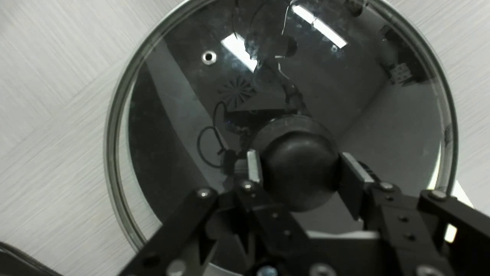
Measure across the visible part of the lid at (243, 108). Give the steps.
Actual size ~ 25.5 cm
Edge pixels: (106, 135), (443, 71)
Apparent size = sqrt((443 - 106)**2 + (135 - 71)**2) = 343 px
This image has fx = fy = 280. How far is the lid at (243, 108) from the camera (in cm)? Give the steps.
Depth = focal length * actual size / apparent size = 280 * 25.5 / 343 = 20.8 cm
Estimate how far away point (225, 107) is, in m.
0.209
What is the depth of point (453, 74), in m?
0.318
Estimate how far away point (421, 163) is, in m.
0.219
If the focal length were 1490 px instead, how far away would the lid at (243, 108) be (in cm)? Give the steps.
Depth = focal length * actual size / apparent size = 1490 * 25.5 / 343 = 110.8 cm
